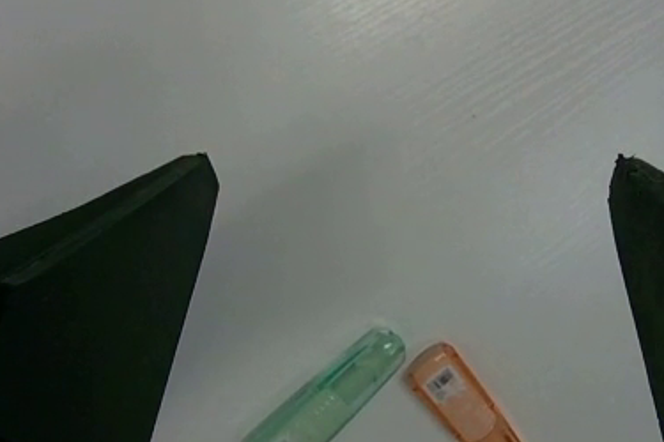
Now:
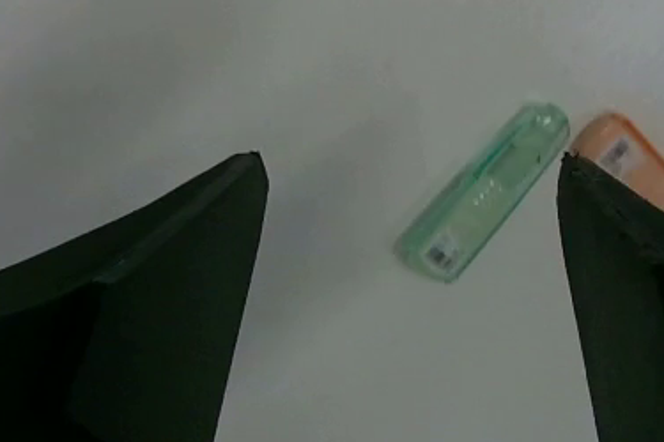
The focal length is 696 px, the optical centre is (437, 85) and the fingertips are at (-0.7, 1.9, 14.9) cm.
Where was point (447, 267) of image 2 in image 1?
out of view
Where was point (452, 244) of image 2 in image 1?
out of view
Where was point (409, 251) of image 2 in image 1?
out of view
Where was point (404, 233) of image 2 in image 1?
[249, 434]
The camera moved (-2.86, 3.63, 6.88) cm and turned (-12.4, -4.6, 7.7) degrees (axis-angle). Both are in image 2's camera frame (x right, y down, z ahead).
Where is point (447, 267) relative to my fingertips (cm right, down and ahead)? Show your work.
Same point in image 1: out of view, so can't triangulate
Estimated depth: about 28.0 cm
Right of the camera = (x - centre x) * depth / focal length = (447 - 437) * 28.0 / 696 = 0.4 cm
Down from the camera = (y - centre y) * depth / focal length = (267 - 85) * 28.0 / 696 = 7.3 cm
Offset = (right, down, depth) - fingertips = (0.4, 7.3, 28.0) - (-0.7, 1.9, 14.9) = (1.1, 5.4, 13.1) cm
Would closing now pinch that exact spot? no
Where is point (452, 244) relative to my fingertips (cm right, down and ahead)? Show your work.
Same point in image 1: out of view, so can't triangulate
Estimated depth: about 27.8 cm
Right of the camera = (x - centre x) * depth / focal length = (452 - 437) * 27.8 / 696 = 0.6 cm
Down from the camera = (y - centre y) * depth / focal length = (244 - 85) * 27.8 / 696 = 6.4 cm
Offset = (right, down, depth) - fingertips = (0.6, 6.4, 27.8) - (-0.7, 1.9, 14.9) = (1.3, 4.5, 12.9) cm
Would closing now pinch that exact spot? no
